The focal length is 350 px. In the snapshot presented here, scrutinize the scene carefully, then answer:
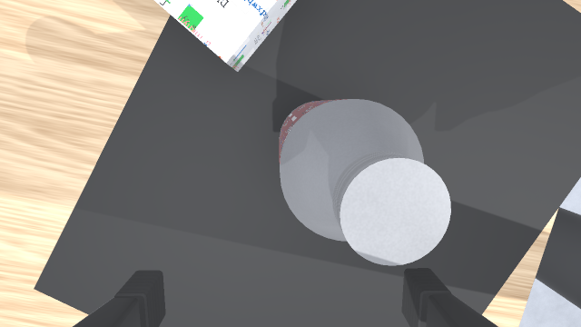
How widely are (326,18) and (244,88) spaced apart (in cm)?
7.9

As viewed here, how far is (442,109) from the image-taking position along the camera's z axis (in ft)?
0.882

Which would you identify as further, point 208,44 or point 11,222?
point 11,222

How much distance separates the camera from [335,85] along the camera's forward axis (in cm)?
26.3

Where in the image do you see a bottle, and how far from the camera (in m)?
(371, 190), 0.091 m

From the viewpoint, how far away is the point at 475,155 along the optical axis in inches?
10.87

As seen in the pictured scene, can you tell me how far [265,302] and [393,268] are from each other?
0.364 ft

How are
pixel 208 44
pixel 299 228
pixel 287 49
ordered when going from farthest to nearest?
1. pixel 299 228
2. pixel 287 49
3. pixel 208 44

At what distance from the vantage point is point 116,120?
0.859ft

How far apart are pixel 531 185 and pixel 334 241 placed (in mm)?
166

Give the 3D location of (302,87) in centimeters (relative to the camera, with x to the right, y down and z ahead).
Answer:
(0.9, -5.7, 26.2)

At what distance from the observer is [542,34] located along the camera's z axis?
262mm

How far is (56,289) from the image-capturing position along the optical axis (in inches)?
11.14

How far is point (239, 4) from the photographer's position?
194 mm

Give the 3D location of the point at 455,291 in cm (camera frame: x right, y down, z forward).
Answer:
(14.1, 10.9, 29.6)

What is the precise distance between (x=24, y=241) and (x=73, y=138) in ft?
0.308

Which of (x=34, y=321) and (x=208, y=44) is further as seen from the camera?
(x=34, y=321)

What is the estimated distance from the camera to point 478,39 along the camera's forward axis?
10.27 inches
